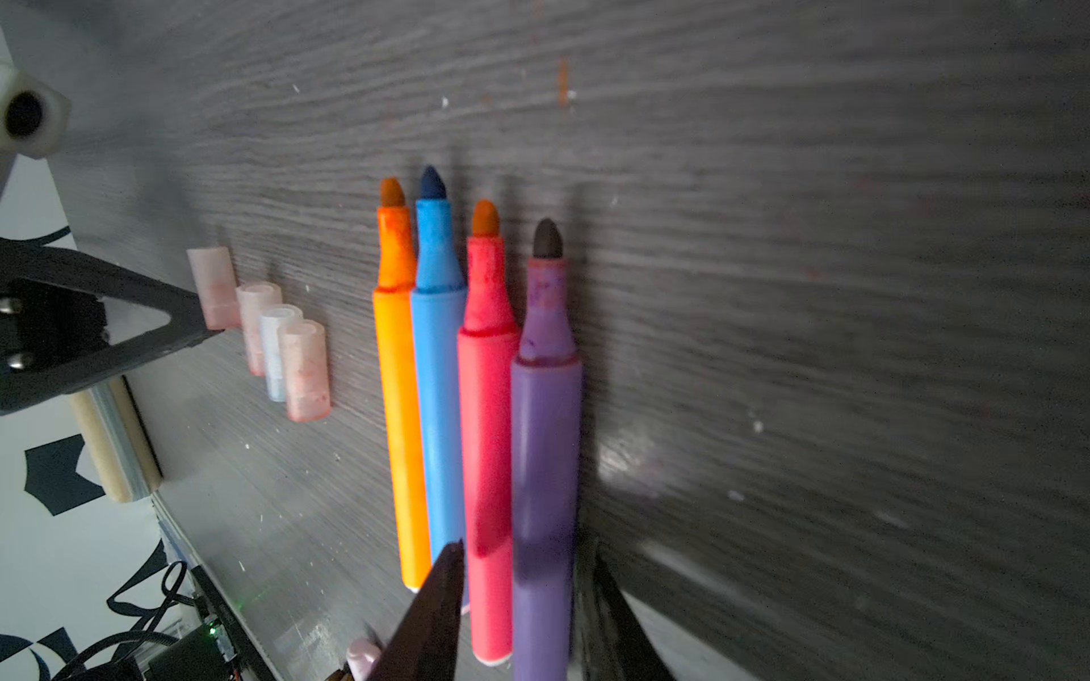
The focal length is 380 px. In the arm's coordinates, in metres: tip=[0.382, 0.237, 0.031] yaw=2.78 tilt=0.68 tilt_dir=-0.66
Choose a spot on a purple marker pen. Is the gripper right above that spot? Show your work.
Purple marker pen: pixel (546, 449)
Spot straight below the gripper: (519, 562)
Error right in the picture ≈ 0.007 m
Error up in the picture ≈ 0.033 m
Picture right, in the arm's axes = (cos(yaw), sin(yaw)) = (cos(2.78), sin(2.78)) = (-0.935, 0.354)
Picture up, in the arm's axes = (-sin(yaw), cos(yaw)) = (-0.354, -0.935)
Move = error right × picture right + error up × picture up = 0.007 × (-0.935, 0.354) + 0.033 × (-0.354, -0.935) = (-0.018, -0.028) m
New position = tip + move = (0.382, 0.237) + (-0.018, -0.028) = (0.364, 0.209) m
Length of the move = √((-0.018)² + (-0.028)²) = 0.033 m
Lined up (within 0.02 m)? 0.033 ≥ 0.02, so no
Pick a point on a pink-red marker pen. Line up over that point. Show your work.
Pink-red marker pen: pixel (486, 441)
Spot straight below the gripper: (519, 562)
Error right in the picture ≈ -0.009 m
Error up in the picture ≈ 0.030 m
Picture right, in the arm's axes = (cos(yaw), sin(yaw)) = (cos(2.78), sin(2.78)) = (-0.935, 0.354)
Picture up, in the arm's axes = (-sin(yaw), cos(yaw)) = (-0.354, -0.935)
Move = error right × picture right + error up × picture up = -0.009 × (-0.935, 0.354) + 0.030 × (-0.354, -0.935) = (-0.002, -0.031) m
New position = tip + move = (0.382, 0.237) + (-0.002, -0.031) = (0.380, 0.206) m
Length of the move = √((-0.002)² + (-0.031)²) = 0.031 m
Lined up to begin with (within 0.02 m)? 0.031 ≥ 0.02, so no
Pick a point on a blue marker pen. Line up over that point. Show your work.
Blue marker pen: pixel (435, 384)
Spot straight below the gripper: (519, 562)
Error right in the picture ≈ -0.024 m
Error up in the picture ≈ 0.040 m
Picture right, in the arm's axes = (cos(yaw), sin(yaw)) = (cos(2.78), sin(2.78)) = (-0.935, 0.354)
Picture up, in the arm's axes = (-sin(yaw), cos(yaw)) = (-0.354, -0.935)
Move = error right × picture right + error up × picture up = -0.024 × (-0.935, 0.354) + 0.040 × (-0.354, -0.935) = (0.008, -0.046) m
New position = tip + move = (0.382, 0.237) + (0.008, -0.046) = (0.390, 0.191) m
Length of the move = √(0.008² + (-0.046)²) = 0.047 m
Lined up to begin with (within 0.02 m)? 0.047 ≥ 0.02, so no
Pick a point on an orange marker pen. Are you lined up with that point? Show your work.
Orange marker pen: pixel (401, 412)
Spot straight below the gripper: (519, 562)
Error right in the picture ≈ -0.039 m
Error up in the picture ≈ 0.028 m
Picture right, in the arm's axes = (cos(yaw), sin(yaw)) = (cos(2.78), sin(2.78)) = (-0.935, 0.354)
Picture up, in the arm's axes = (-sin(yaw), cos(yaw)) = (-0.354, -0.935)
Move = error right × picture right + error up × picture up = -0.039 × (-0.935, 0.354) + 0.028 × (-0.354, -0.935) = (0.027, -0.040) m
New position = tip + move = (0.382, 0.237) + (0.027, -0.040) = (0.409, 0.197) m
Length of the move = √(0.027² + (-0.040)²) = 0.048 m
Lined up (within 0.02 m)? 0.048 ≥ 0.02, so no
